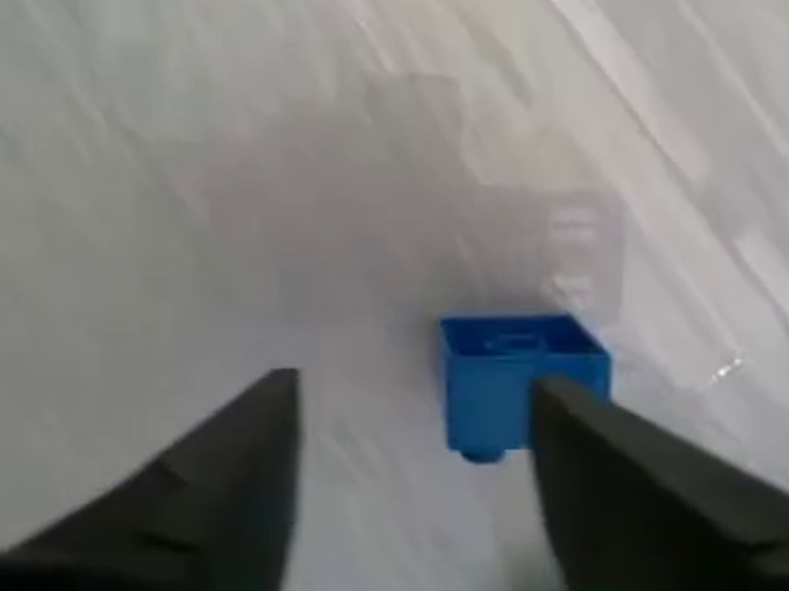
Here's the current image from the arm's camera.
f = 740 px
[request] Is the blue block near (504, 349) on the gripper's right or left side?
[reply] right
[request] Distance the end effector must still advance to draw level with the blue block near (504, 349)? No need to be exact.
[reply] 4 cm
